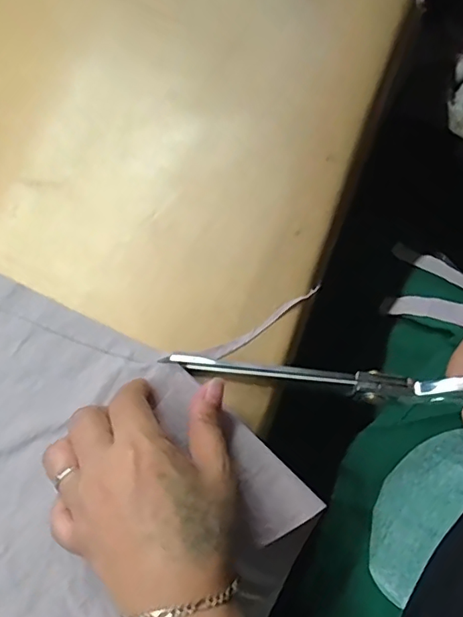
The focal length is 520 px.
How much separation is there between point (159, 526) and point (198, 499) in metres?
0.021

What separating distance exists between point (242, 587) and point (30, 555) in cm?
11.9

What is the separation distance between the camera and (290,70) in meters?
0.368

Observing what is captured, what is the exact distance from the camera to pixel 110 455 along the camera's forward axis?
0.791 ft

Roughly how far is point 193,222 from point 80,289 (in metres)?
0.082

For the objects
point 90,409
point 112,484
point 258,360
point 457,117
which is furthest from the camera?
point 457,117

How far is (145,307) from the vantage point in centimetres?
32.4

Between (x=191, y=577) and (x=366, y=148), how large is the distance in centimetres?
29.3

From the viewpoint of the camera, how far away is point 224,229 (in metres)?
0.333

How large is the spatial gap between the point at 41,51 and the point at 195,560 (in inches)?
13.74

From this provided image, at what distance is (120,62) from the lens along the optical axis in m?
0.373

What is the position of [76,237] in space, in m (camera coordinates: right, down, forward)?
(-0.099, -0.044, 0.342)

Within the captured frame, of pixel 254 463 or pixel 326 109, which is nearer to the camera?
pixel 254 463

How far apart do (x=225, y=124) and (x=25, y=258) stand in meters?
0.155

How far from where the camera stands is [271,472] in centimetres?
28.4

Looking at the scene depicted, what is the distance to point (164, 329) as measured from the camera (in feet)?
1.047

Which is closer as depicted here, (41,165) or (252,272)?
(252,272)

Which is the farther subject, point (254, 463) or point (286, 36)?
point (286, 36)

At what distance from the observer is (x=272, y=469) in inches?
11.20

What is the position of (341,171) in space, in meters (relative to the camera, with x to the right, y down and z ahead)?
(0.073, -0.090, 0.351)

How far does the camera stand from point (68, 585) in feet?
0.894

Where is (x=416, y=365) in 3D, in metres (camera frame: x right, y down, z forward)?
(0.143, 0.044, 0.392)

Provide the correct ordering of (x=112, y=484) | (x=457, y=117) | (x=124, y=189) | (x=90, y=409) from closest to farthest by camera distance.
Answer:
(x=112, y=484) < (x=90, y=409) < (x=124, y=189) < (x=457, y=117)
